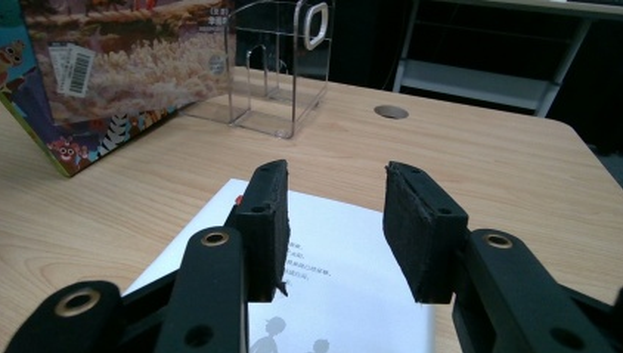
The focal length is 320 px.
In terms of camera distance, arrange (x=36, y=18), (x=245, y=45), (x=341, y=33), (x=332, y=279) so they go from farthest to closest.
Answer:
1. (x=341, y=33)
2. (x=245, y=45)
3. (x=36, y=18)
4. (x=332, y=279)

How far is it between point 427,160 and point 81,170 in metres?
0.35

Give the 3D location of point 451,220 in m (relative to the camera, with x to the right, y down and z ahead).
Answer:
(0.032, 0.010, 0.074)

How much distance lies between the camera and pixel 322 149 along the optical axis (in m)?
0.36

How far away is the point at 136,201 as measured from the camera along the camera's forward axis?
271 millimetres

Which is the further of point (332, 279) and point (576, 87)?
point (576, 87)

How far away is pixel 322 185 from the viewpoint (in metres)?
0.31

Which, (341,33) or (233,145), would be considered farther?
(341,33)

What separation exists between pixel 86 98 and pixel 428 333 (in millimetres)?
320

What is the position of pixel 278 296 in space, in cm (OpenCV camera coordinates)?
(-1.7, 6.0, 16.0)

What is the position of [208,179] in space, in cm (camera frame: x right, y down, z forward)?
(-9.7, 0.3, 30.3)

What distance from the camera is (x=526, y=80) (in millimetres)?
1609

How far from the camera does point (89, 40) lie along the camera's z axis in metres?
0.26

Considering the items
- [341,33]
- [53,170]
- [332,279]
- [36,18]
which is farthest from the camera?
[341,33]

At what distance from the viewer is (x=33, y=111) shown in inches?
10.70

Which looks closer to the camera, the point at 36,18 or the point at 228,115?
the point at 36,18

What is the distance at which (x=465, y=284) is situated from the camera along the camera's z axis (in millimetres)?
72

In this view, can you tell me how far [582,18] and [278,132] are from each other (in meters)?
1.72

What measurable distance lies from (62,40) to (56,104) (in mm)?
53

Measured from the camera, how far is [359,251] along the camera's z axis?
18.7cm

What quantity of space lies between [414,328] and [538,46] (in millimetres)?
1874

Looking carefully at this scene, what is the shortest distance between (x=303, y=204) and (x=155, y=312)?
15.7cm

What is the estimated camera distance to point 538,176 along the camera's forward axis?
0.34 m
